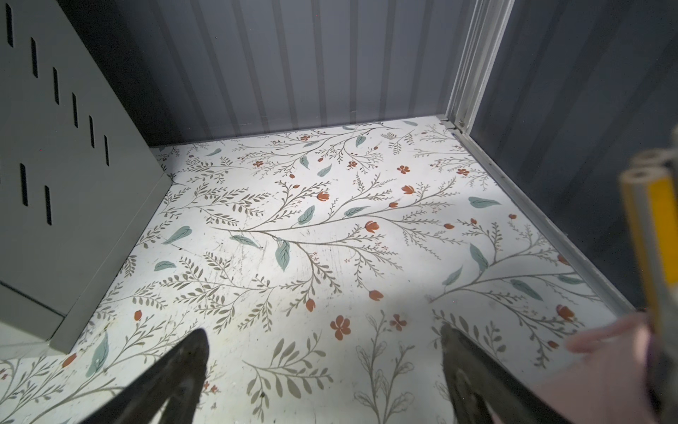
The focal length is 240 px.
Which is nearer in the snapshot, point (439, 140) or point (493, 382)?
point (493, 382)

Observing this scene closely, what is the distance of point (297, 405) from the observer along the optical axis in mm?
159

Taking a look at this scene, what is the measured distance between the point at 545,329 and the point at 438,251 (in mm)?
89

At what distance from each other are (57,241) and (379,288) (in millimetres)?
269

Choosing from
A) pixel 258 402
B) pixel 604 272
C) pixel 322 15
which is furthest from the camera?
pixel 322 15

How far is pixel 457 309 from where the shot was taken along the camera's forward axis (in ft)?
0.63

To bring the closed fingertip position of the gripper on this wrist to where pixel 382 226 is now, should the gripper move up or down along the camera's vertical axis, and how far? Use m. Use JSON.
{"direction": "up", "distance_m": 0.030}

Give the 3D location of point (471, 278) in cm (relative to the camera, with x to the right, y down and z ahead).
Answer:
(12.8, 5.9, 21.0)

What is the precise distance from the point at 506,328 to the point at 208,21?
49.1cm

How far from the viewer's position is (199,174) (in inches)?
13.98

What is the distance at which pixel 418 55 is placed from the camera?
15.65 inches

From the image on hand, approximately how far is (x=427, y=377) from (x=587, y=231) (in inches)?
9.79

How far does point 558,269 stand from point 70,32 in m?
0.48

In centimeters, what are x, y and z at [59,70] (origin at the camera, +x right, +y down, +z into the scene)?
(-23.2, -11.1, 20.6)

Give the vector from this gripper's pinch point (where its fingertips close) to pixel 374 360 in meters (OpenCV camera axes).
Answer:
(0.036, 0.055, 0.079)

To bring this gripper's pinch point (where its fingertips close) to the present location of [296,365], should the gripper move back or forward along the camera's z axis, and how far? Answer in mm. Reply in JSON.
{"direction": "forward", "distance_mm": 81}

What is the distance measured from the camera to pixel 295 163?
1.170 ft

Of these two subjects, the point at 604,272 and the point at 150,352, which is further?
the point at 604,272

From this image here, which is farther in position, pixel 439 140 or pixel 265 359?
pixel 439 140

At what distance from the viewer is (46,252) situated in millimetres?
184

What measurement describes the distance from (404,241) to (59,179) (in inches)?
12.26

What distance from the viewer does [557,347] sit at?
0.555 feet

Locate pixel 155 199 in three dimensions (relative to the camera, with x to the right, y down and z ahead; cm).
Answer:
(-22.3, -0.8, 31.0)

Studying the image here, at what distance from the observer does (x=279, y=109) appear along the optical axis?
43.9 centimetres

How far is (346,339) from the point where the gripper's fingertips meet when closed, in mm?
103

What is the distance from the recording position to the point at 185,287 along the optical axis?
0.744 feet

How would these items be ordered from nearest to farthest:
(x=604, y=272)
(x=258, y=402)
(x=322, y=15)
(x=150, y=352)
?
(x=258, y=402) → (x=150, y=352) → (x=604, y=272) → (x=322, y=15)
